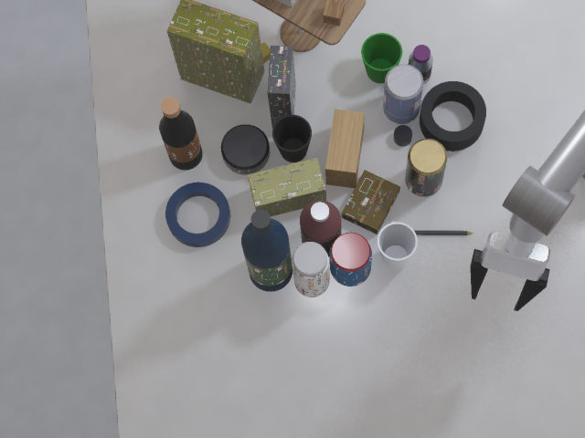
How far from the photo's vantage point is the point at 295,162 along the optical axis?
7.760 feet

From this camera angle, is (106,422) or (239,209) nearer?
(239,209)

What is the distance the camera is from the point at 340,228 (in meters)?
2.304

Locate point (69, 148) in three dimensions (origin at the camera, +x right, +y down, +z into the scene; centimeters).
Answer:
(-54.8, -17.4, 338.8)

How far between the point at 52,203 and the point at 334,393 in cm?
126.1

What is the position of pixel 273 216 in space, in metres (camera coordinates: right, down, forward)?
(-0.033, -0.004, 2.416)

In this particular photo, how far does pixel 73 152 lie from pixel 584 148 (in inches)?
68.93

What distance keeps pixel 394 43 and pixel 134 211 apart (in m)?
0.544

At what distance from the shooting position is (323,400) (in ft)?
7.601

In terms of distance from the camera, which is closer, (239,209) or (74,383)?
(239,209)

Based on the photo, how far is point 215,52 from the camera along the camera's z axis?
7.578 ft

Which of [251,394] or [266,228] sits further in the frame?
[251,394]

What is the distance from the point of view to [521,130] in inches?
96.31

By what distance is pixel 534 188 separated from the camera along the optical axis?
1.922m

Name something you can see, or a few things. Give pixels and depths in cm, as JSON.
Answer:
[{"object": "cup", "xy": [292, 137], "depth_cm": 245.0}]

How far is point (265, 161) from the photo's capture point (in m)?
2.428

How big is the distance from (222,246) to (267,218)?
318 millimetres

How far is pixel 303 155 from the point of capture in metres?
2.423
